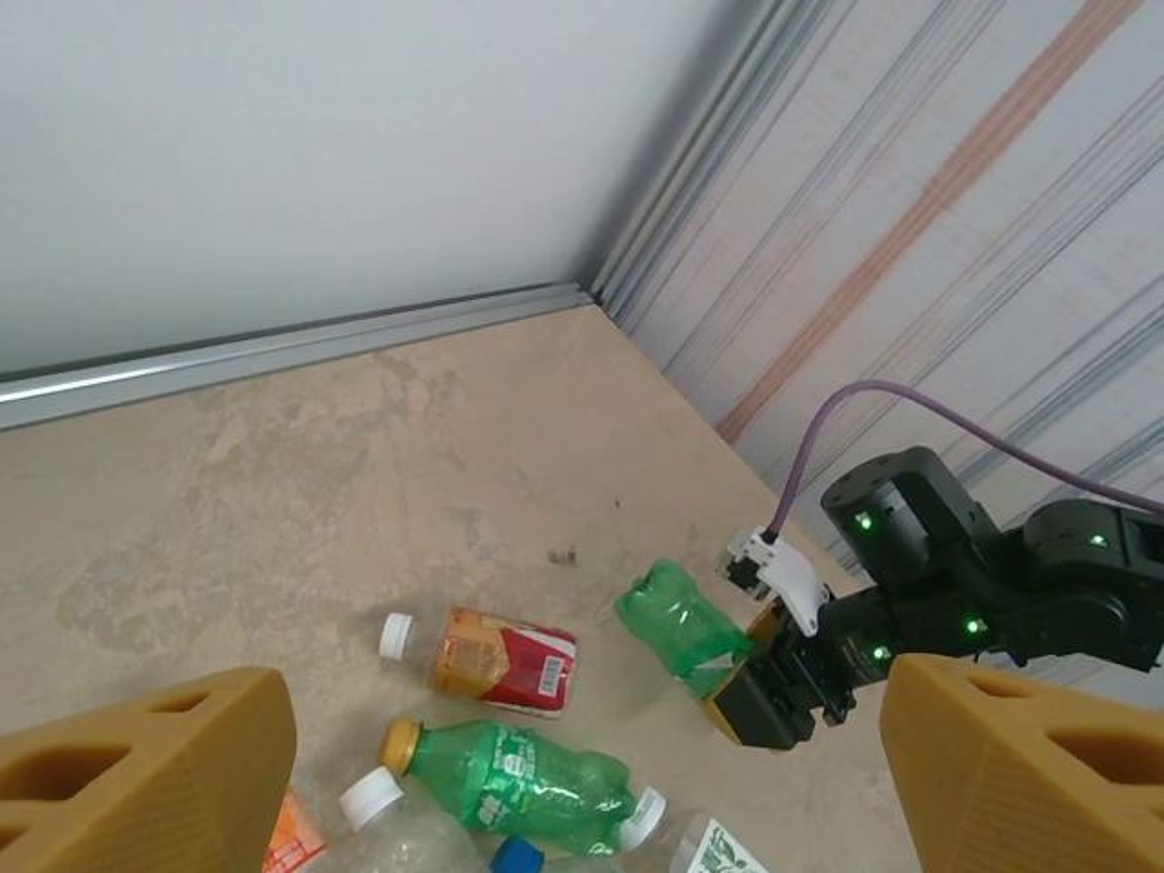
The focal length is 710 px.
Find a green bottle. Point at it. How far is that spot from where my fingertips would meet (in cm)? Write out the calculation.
Where the fingertips would meet: at (580, 690), depth ≈ 9.4 cm
Green bottle: at (664, 610), depth ≈ 51.5 cm
Forward = object depth - fingertip depth = 51.5 - 9.4 = 42.1 cm
Right of the fingertips ≈ 6.5 cm
Down from the fingertips ≈ 9.5 cm
Straight-line distance = √(forward² + right² + down²) = √(42.1² + 6.5² + 9.5²) = 43.6 cm
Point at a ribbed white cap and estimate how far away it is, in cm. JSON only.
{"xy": [377, 790], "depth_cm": 39.3}
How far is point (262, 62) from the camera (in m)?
0.504
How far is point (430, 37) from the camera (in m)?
0.576
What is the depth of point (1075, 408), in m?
0.678
